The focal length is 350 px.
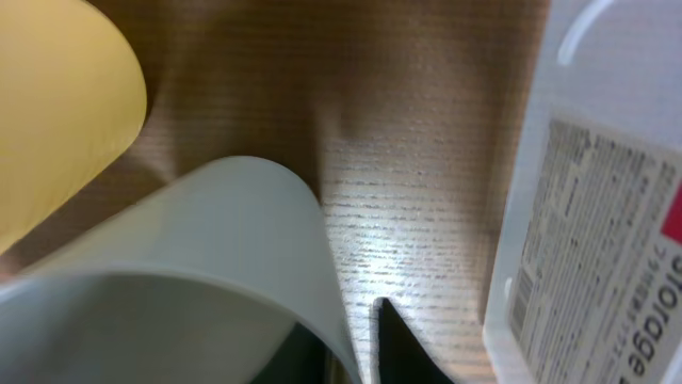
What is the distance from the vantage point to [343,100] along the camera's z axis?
125mm

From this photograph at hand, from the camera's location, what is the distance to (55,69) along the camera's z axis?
0.080m

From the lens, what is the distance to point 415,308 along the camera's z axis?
0.163m

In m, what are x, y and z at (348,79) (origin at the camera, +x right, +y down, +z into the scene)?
(0.002, -0.040, 0.123)

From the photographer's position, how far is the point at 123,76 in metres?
0.108

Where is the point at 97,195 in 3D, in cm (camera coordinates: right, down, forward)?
(-9.9, 0.1, 13.8)

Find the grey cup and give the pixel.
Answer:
[193, 276]

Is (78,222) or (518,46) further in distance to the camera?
(78,222)

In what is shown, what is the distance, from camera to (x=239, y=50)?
4.66 inches

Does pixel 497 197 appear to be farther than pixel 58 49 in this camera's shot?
Yes

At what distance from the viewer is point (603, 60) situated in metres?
0.121

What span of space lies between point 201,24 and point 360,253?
106mm

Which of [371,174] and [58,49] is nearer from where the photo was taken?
[58,49]

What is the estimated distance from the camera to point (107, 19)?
11.2cm

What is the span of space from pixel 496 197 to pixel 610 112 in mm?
51

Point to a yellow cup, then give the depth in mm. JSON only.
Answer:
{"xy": [54, 117], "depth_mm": 79}

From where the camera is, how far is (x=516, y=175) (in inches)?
5.39

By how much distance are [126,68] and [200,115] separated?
0.027 meters

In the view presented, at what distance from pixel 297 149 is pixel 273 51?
36 millimetres
